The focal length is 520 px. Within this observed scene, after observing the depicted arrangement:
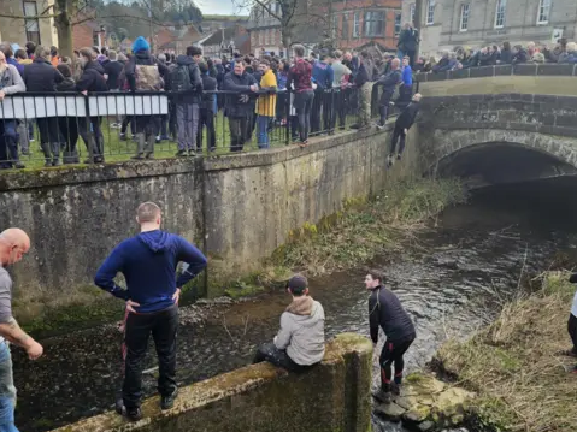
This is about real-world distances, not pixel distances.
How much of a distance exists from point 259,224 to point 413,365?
4101 mm

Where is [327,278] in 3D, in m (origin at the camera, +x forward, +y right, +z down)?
(11.17, 0.82, 1.33)

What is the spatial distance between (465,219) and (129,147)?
33.2 ft

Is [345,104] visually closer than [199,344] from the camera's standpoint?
No

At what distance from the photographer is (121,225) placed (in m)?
8.81

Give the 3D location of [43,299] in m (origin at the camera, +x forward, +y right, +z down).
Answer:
(8.30, -3.89, 1.32)

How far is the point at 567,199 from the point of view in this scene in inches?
721

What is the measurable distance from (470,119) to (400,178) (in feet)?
9.27

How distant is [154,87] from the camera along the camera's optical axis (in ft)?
31.8

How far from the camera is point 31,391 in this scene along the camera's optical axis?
708cm

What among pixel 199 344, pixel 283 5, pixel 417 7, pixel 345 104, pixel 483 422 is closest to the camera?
pixel 483 422

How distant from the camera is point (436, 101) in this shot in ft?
56.5

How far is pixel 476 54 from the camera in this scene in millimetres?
17336

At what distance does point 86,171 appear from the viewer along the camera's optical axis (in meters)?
8.26

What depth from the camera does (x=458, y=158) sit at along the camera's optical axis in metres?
18.5

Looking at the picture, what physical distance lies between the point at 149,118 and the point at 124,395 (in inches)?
236

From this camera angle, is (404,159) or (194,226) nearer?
(194,226)

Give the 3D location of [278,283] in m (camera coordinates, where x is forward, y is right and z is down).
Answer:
(10.60, -0.20, 1.36)

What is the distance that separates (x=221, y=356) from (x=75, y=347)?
2.31 m

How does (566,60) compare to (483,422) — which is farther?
(566,60)

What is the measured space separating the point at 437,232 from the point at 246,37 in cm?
5730

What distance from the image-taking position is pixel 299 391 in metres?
5.57

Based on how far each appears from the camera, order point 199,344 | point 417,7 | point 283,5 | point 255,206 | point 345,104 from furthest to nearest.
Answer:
point 283,5, point 417,7, point 345,104, point 255,206, point 199,344
